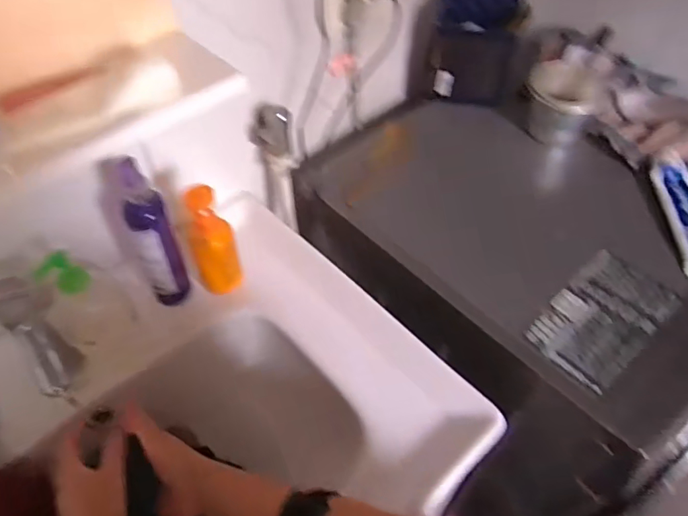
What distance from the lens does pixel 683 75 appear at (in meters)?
1.090

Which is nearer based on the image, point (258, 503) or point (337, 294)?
point (258, 503)

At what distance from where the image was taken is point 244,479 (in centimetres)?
48.1

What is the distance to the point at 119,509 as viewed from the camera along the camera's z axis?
44.8 centimetres

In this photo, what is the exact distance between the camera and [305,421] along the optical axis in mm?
649

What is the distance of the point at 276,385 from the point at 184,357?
0.425 ft

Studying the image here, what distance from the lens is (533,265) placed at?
2.230ft

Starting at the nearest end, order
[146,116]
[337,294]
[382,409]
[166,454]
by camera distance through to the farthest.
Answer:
[146,116] → [166,454] → [382,409] → [337,294]

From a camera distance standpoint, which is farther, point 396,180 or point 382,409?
point 396,180

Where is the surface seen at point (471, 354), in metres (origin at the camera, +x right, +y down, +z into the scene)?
(0.191, 0.145, 0.787)

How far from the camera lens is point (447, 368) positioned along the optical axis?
0.581 m

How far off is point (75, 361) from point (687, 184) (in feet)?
2.657

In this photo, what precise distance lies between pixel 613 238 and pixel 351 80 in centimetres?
41.9

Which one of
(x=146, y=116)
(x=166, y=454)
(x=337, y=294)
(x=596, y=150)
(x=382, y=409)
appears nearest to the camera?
(x=146, y=116)

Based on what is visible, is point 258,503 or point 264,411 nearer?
point 258,503

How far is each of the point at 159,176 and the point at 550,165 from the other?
570mm

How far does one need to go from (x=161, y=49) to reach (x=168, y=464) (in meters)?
0.417

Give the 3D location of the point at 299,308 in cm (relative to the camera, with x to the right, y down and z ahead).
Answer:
(-6.0, 6.3, 63.4)

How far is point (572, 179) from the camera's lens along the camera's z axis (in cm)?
74.0

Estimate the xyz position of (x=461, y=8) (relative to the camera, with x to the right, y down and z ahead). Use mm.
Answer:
(176, -378, 740)

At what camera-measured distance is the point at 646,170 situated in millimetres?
716

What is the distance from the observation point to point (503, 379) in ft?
2.521
